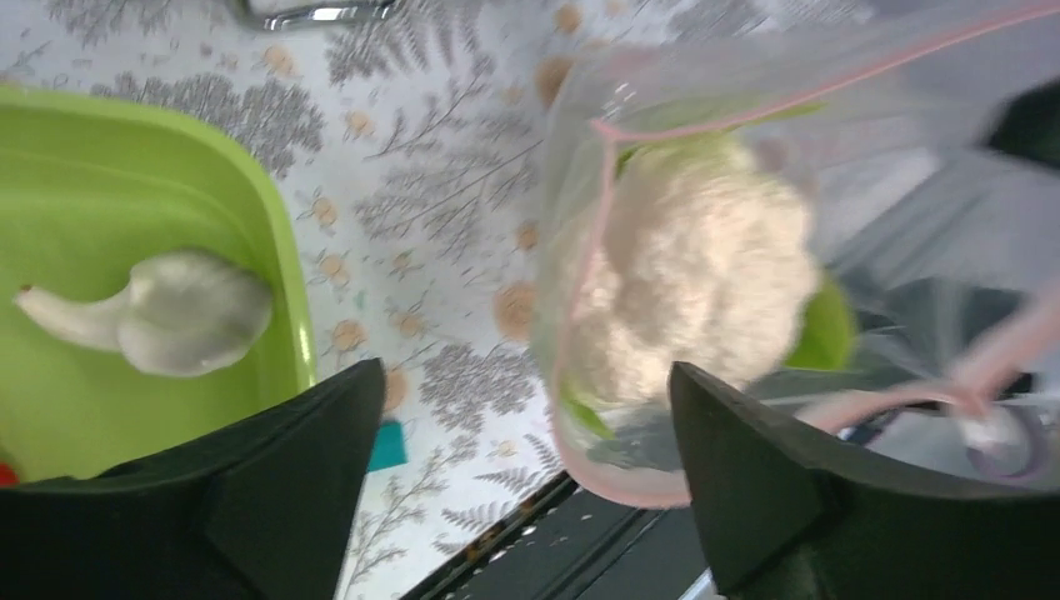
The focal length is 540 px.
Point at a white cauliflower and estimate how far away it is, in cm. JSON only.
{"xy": [700, 281], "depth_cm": 16.0}
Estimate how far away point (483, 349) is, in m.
0.359
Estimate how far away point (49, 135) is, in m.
0.235
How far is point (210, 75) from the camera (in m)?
0.311
